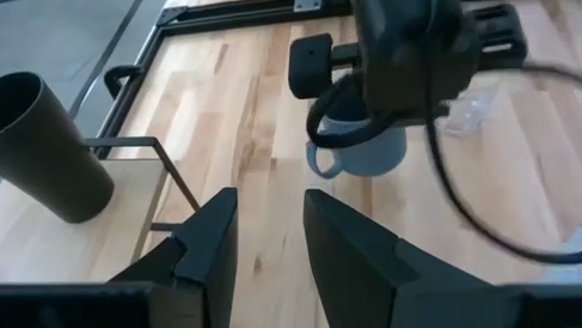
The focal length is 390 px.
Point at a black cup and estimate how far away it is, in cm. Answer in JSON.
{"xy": [11, 126], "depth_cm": 26.6}
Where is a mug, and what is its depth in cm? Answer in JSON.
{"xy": [369, 158], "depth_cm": 38.9}
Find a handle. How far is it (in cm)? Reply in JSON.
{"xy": [337, 170], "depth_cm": 42.6}
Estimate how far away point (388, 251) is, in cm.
6.8
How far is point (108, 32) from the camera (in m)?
2.626
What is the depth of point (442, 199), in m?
0.438
